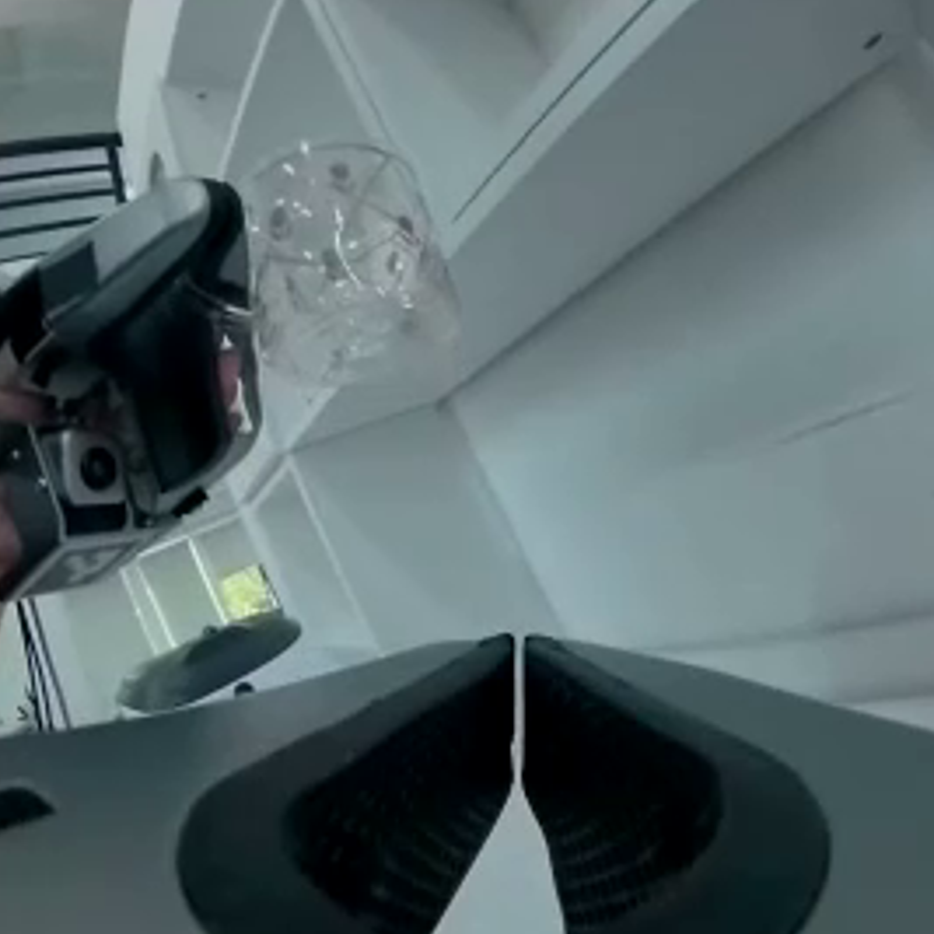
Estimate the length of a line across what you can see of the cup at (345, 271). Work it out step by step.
Real size ≈ 8.1 cm
Endpoints: (254, 280), (445, 263)
Apparent size = √((445 − 254)² + (280 − 263)²) = 192 px
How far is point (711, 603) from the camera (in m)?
0.54
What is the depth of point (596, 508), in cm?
62.9
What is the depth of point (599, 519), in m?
0.63
